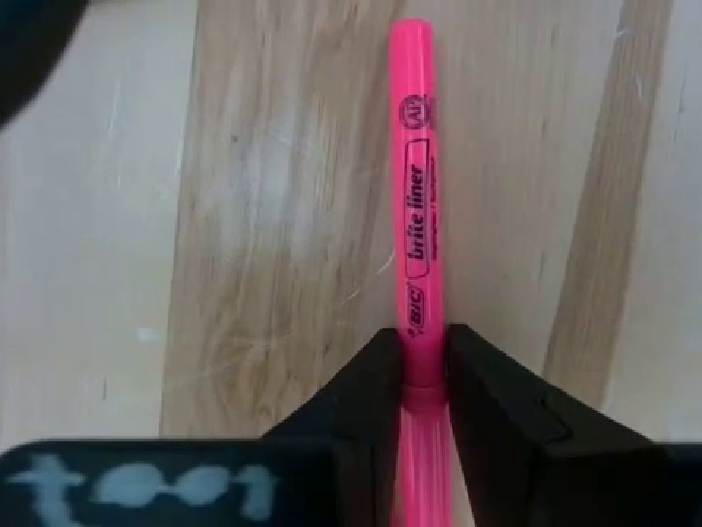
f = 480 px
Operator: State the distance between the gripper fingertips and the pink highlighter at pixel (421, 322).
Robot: About 0.6 inches from the pink highlighter at pixel (421, 322).
